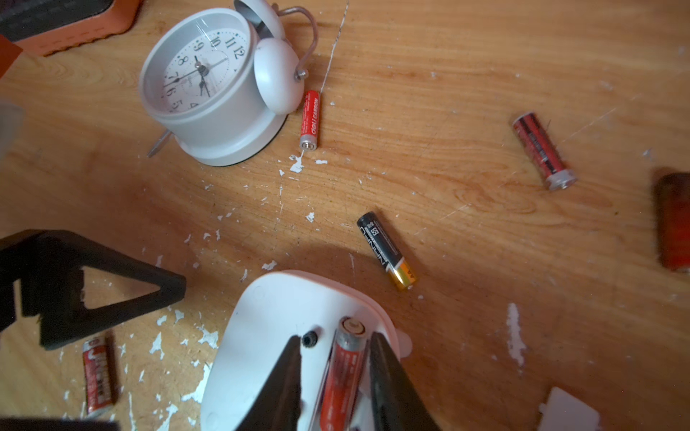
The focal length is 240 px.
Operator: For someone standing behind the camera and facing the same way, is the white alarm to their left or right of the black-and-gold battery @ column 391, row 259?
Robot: left
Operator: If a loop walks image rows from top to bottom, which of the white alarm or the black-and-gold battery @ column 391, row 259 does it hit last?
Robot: the black-and-gold battery
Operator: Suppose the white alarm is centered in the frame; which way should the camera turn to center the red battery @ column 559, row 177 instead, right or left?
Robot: right
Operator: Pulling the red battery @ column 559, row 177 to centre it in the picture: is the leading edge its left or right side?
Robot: left
